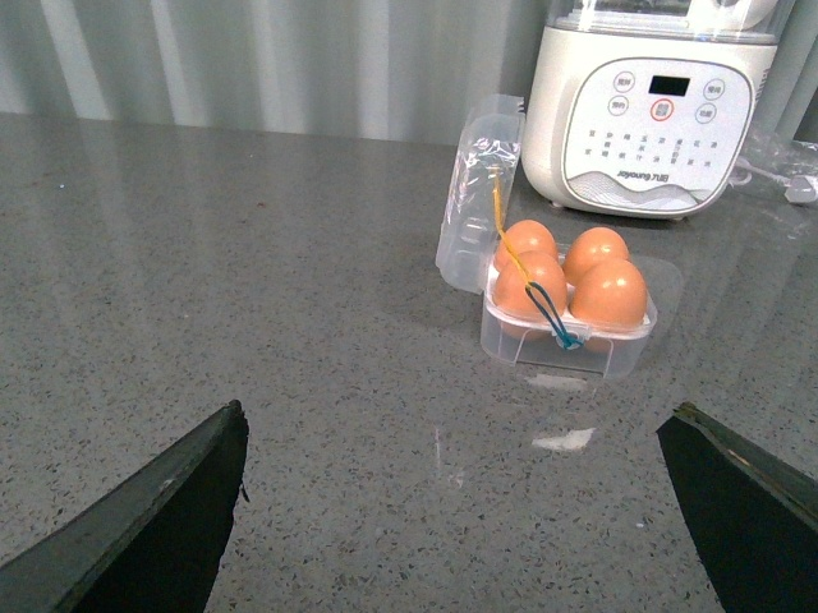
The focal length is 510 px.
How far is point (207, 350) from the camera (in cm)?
30.6
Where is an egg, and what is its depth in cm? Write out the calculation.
Position in the image: (609, 300)
Edges: (574, 295), (647, 295)
Size in the image = 647 - 574 = 73 px
True size ~ 4.0 cm
Depth = focal length * true size / size in the image = 510 * 4.0 / 73 = 27.9 cm
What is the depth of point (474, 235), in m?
0.274
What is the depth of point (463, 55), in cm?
68.8
